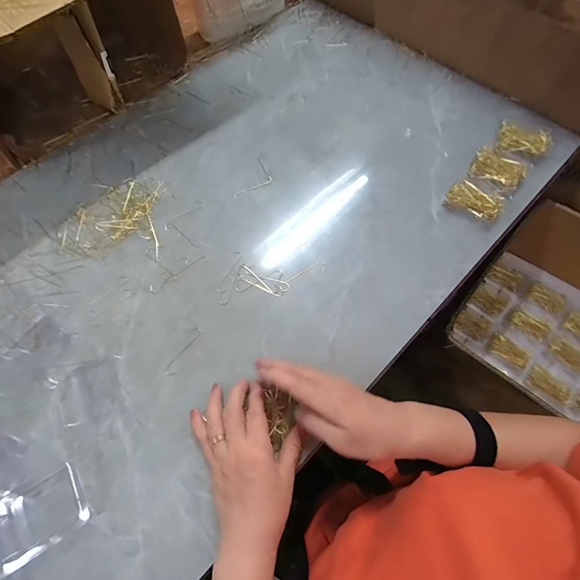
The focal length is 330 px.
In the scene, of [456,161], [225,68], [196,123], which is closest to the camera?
[456,161]

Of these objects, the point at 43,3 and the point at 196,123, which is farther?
the point at 196,123

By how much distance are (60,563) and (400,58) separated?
887 mm

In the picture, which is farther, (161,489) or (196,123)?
(196,123)

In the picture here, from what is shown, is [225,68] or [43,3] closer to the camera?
[43,3]

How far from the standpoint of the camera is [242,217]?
1.548ft

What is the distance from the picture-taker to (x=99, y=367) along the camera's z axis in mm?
391

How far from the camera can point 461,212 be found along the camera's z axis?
1.525ft

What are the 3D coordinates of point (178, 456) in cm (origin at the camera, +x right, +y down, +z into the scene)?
(-12.0, 17.9, 35.1)

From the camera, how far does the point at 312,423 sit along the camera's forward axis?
0.309 meters

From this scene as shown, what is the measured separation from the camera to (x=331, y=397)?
0.998 feet

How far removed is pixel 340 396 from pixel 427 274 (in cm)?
22.6

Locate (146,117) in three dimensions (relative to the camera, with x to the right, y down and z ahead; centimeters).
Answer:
(-24.9, -30.1, 56.8)

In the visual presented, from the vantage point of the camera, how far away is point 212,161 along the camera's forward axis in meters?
0.514

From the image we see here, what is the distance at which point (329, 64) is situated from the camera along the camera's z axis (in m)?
0.620

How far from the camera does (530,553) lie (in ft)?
0.655

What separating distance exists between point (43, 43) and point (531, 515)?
37.09 inches

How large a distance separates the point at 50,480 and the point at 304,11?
0.908 m

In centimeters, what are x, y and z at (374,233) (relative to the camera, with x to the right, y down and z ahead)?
(12.0, -8.0, 46.3)

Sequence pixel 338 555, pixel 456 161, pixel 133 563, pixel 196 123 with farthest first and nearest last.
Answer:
pixel 196 123 → pixel 456 161 → pixel 133 563 → pixel 338 555

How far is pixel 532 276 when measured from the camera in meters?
0.693

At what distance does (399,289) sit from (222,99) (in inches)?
18.02

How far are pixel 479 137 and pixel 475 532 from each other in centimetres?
53.3
